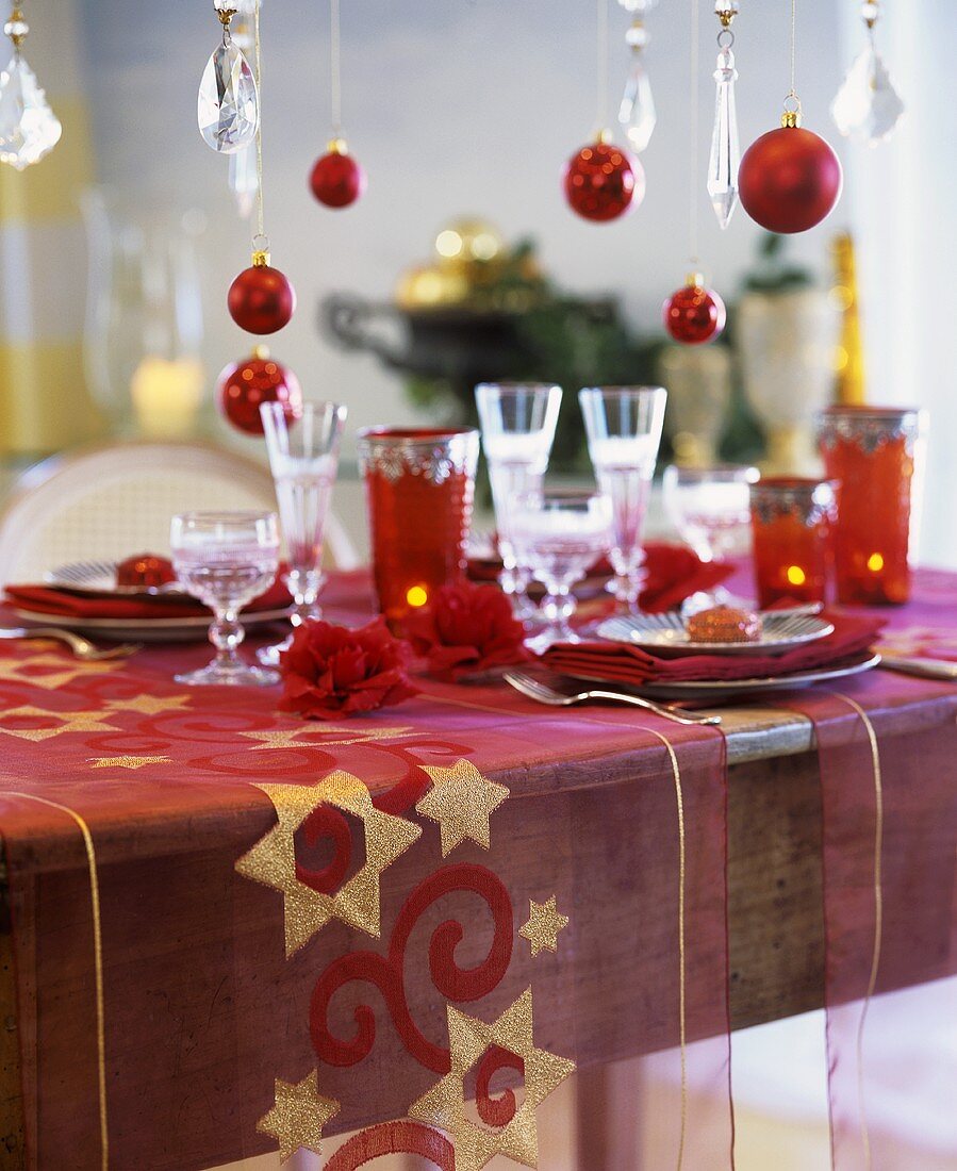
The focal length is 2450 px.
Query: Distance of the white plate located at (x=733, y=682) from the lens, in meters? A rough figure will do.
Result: 1.78
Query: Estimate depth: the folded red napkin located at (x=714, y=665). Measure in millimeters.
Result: 1786
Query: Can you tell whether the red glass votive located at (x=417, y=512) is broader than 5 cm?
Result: Yep
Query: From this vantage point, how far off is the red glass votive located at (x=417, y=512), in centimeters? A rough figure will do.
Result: 205
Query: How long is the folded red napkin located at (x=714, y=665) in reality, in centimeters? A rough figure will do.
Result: 24
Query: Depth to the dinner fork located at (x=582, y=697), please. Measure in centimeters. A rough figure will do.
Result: 178
